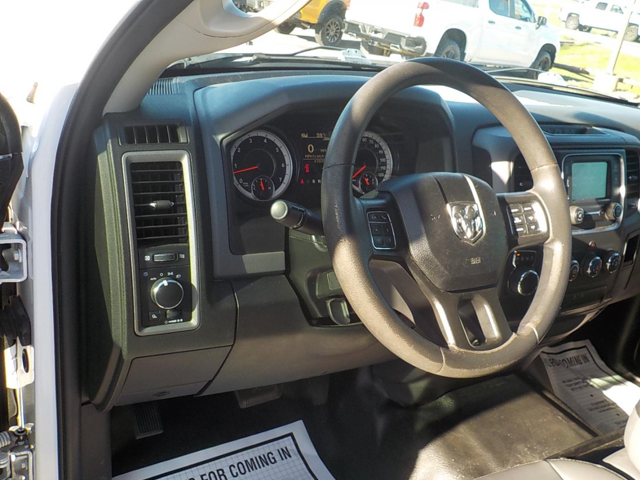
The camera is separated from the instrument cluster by 1.45 metres.
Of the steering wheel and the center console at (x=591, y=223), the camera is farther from the center console.
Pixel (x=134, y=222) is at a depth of 1.28 metres.
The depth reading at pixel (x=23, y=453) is 1.33 metres.
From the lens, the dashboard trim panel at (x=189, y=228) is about 1.31 metres away.
